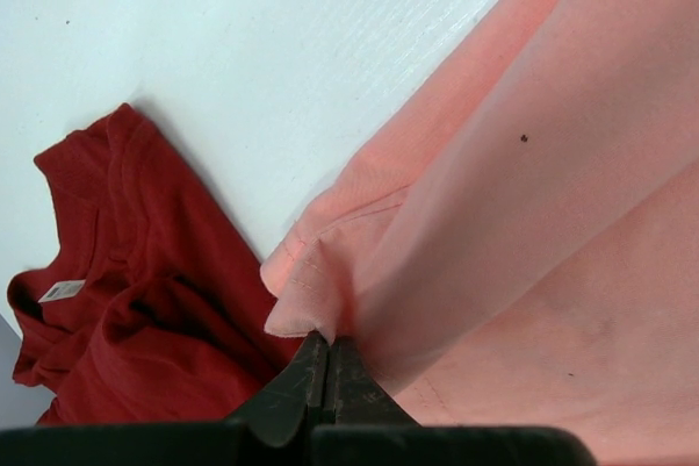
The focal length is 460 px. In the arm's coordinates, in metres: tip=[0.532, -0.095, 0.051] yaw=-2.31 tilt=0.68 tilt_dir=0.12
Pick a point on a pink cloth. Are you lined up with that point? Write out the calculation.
Pink cloth: pixel (513, 252)
Where the gripper would land if it went straight down: (377, 299)
Error right in the image ≈ 0.050 m
Error up in the image ≈ 0.037 m
Image right, in the arm's axes = (cos(yaw), sin(yaw)) = (cos(-2.31), sin(-2.31)) = (-0.674, -0.739)
Image up, in the arm's axes = (-sin(yaw), cos(yaw)) = (0.739, -0.674)
Move = error right × image right + error up × image up = 0.050 × (-0.674, -0.739) + 0.037 × (0.739, -0.674) = (-0.006, -0.062) m
Goal = tip + move = (0.532, -0.095) + (-0.006, -0.062) = (0.526, -0.157) m
Length of the move = √((-0.006)² + (-0.062)²) = 0.062 m
Lined up (within 0.02 m)? 0.062 ≥ 0.02, so no
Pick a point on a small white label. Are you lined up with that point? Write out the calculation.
Small white label: pixel (64, 289)
Where the gripper would land if it went straight down: (377, 299)
Error right in the image ≈ -0.196 m
Error up in the image ≈ -0.038 m, after correcting for the viewing angle (in raw pixels, the point is above the landing spot)
Image right, in the arm's axes = (cos(yaw), sin(yaw)) = (cos(-2.31), sin(-2.31)) = (-0.674, -0.739)
Image up, in the arm's axes = (-sin(yaw), cos(yaw)) = (0.739, -0.674)
Move = error right × image right + error up × image up = -0.196 × (-0.674, -0.739) + (-0.038) × (0.739, -0.674) = (0.104, 0.170) m
Goal = tip + move = (0.532, -0.095) + (0.104, 0.170) = (0.636, 0.075) m
Length of the move = √(0.104² + 0.170²) = 0.199 m
Lined up (within 0.02 m)? 0.199 ≥ 0.02, so no
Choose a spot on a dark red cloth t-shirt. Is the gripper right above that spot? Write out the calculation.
Dark red cloth t-shirt: pixel (159, 339)
Where the gripper would land if it went straight down: (377, 299)
Error right in the image ≈ -0.080 m
Error up in the image ≈ -0.023 m
Image right, in the arm's axes = (cos(yaw), sin(yaw)) = (cos(-2.31), sin(-2.31)) = (-0.674, -0.739)
Image up, in the arm's axes = (-sin(yaw), cos(yaw)) = (0.739, -0.674)
Move = error right × image right + error up × image up = -0.080 × (-0.674, -0.739) + (-0.023) × (0.739, -0.674) = (0.037, 0.075) m
Goal = tip + move = (0.532, -0.095) + (0.037, 0.075) = (0.569, -0.020) m
Length of the move = √(0.037² + 0.075²) = 0.084 m
Lined up (within 0.02 m)? 0.084 ≥ 0.02, so no
